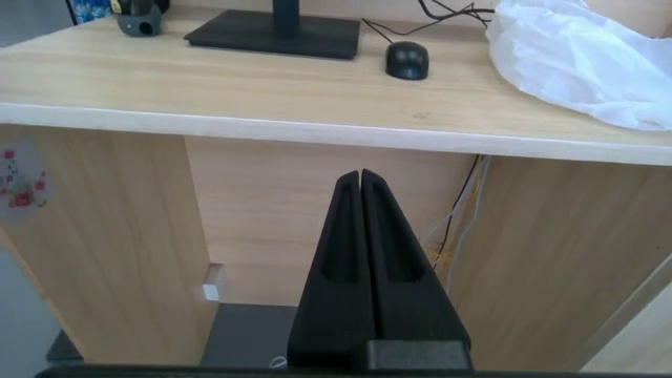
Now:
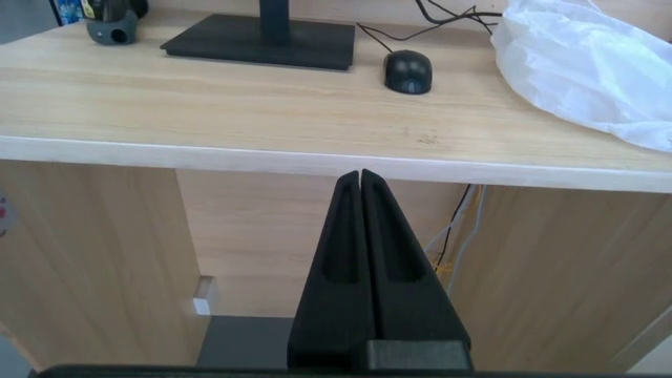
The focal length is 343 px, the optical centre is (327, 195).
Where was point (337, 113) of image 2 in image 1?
[342, 94]
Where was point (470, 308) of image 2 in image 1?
[469, 295]
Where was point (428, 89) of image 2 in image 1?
[425, 76]
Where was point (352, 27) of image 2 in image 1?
[357, 22]
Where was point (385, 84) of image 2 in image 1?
[386, 71]
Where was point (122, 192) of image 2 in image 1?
[141, 176]
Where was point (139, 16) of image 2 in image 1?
[162, 11]
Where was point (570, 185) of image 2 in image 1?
[548, 156]
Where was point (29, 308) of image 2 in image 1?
[62, 274]
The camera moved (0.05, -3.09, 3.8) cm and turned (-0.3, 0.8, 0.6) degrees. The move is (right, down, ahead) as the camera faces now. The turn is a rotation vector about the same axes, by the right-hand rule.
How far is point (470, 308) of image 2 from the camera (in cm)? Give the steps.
Same point in image 1: (469, 295)
Lens distortion: small
With the camera's turn undone = (469, 295) rotated by (0.3, -0.8, -0.6) degrees = (464, 291)
Shift in y = 291 - 308 = -17 px
Pixels from centre = 291 - 195 = 96 px
Depth = (focal length * move down - pixels from centre * move ahead) / shift = (343 * (-3.09) - 96 * 3.8) / (-17) = (-1059.87 - 364.8) / (-17) = -1424.67 / (-17) = 83.8 cm
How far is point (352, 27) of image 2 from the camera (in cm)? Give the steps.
Same point in image 1: (357, 22)
Lens distortion: small
With the camera's turn undone = (357, 22) rotated by (0.3, -0.8, -0.6) degrees = (350, 20)
Shift in y = 20 - 27 = -7 px, too small to triangulate
Estimated depth ~ 50.5 cm
